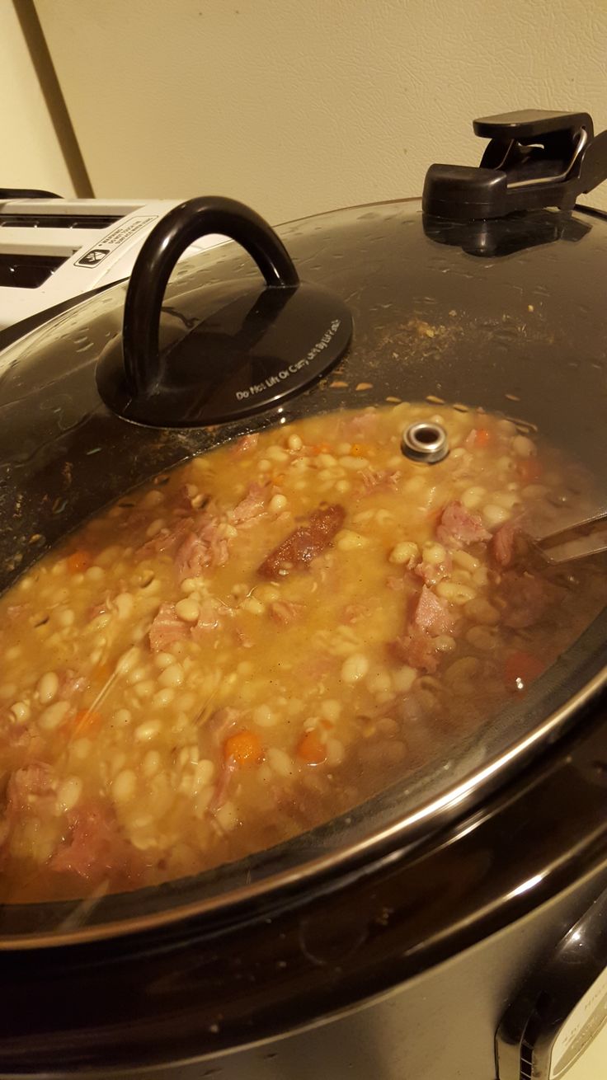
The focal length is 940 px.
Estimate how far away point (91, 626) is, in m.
0.359
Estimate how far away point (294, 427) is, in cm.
40.4
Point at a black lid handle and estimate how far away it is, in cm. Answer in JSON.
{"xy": [226, 335], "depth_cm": 40.4}
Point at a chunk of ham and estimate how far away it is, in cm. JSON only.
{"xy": [303, 542], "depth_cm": 37.0}
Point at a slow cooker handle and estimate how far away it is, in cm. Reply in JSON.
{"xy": [166, 260], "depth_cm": 35.9}
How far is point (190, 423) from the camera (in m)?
0.377
